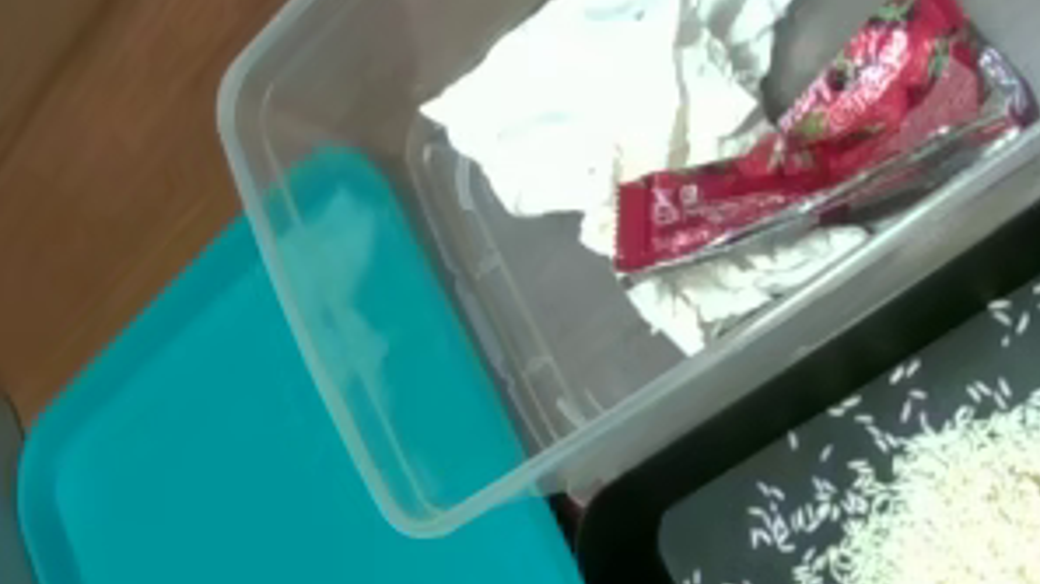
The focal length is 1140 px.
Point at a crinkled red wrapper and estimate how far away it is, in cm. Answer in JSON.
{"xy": [919, 89], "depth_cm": 35.1}
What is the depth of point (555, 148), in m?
0.41
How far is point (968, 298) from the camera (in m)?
0.36
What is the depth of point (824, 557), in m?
0.39
